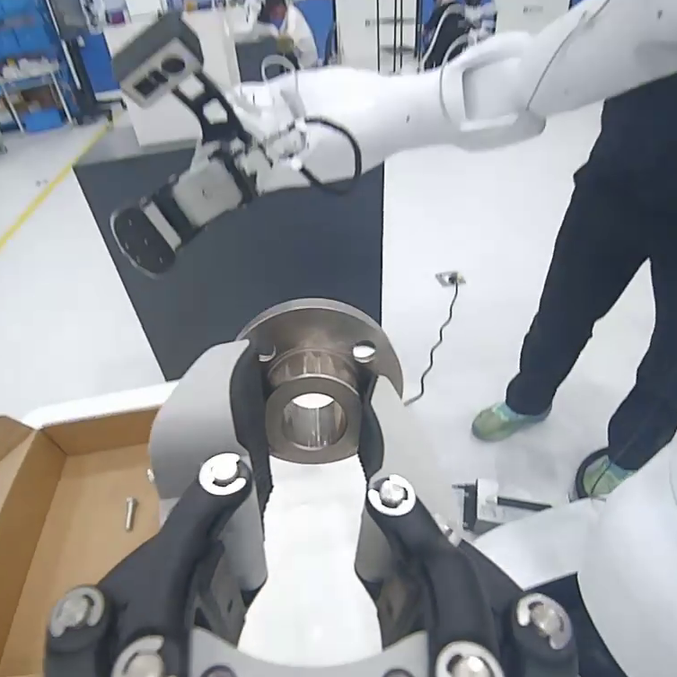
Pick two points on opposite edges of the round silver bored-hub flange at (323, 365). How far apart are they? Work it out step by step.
Physical size ≈ 5.2 cm
Endpoints: (305, 299), (348, 456)
Size in pixels = √((348 − 305)² + (456 − 299)²) = 163 px
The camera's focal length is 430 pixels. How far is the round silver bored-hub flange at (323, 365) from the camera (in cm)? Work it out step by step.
Depth = focal length × physical size / size in pixels = 430 × 5.2 / 163 = 13.7 cm
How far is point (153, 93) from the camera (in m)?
0.334
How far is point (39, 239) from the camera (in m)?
3.043
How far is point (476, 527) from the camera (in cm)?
115.0
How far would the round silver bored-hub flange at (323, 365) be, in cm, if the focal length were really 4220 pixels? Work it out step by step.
Depth = focal length × physical size / size in pixels = 4220 × 5.2 / 163 = 134.6 cm
